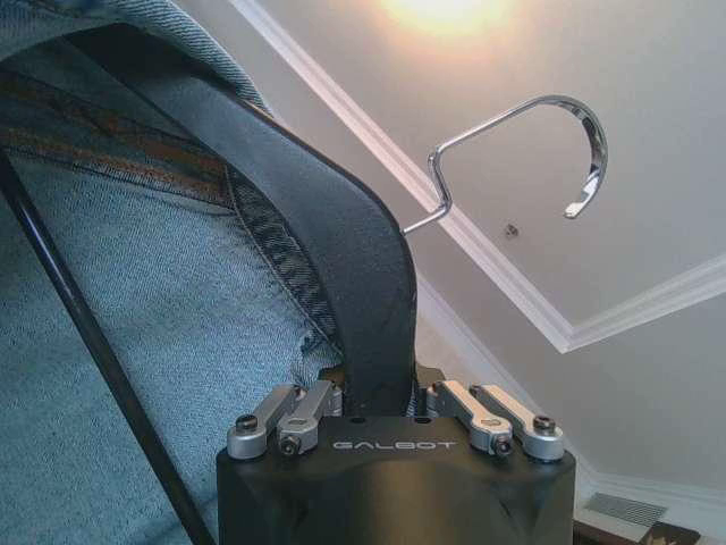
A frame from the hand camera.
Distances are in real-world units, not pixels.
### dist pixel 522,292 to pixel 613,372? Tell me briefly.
About 0.64 metres apart.

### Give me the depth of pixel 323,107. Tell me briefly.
Around 3.14 metres.

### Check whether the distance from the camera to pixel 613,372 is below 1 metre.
Nope

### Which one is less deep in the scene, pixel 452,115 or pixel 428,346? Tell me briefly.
Pixel 452,115 is in front.

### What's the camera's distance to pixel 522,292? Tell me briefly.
2.64 metres from the camera.

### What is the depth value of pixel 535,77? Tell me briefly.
About 1.72 metres.

